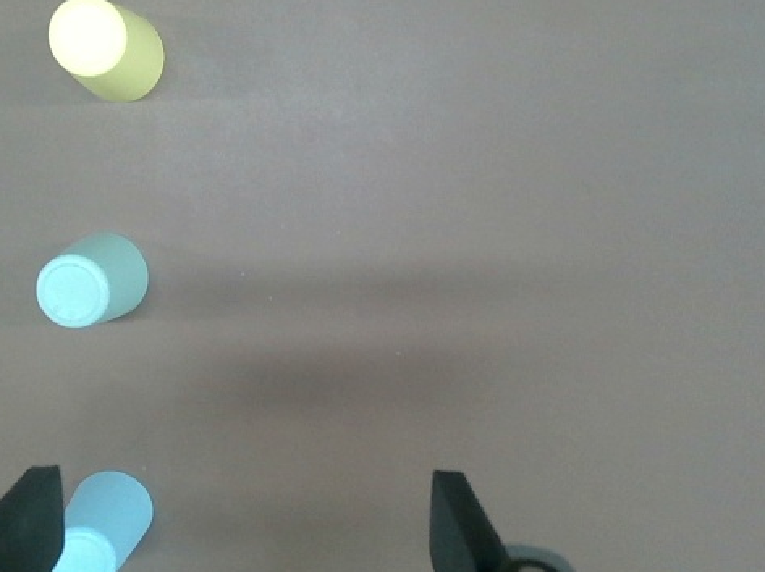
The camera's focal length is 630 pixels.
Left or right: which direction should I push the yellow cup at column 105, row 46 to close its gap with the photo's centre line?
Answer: Right.
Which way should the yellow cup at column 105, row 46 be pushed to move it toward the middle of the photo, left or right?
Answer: Right.
